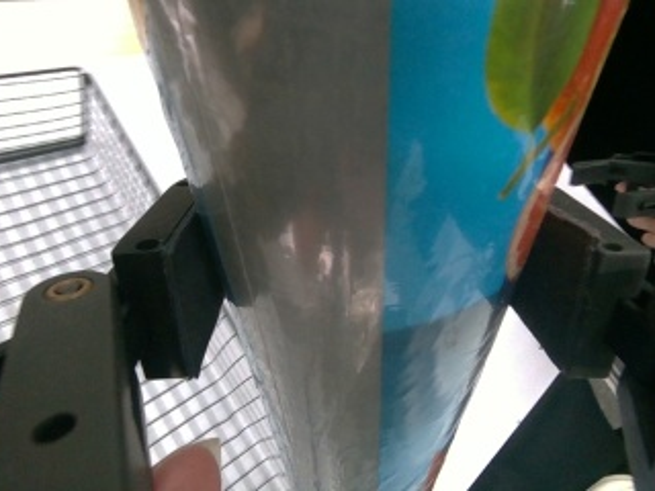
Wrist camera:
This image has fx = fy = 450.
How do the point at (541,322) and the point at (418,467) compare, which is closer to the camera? point at (541,322)
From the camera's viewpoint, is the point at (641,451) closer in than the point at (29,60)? yes
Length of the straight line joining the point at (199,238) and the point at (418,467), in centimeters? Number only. 7.5
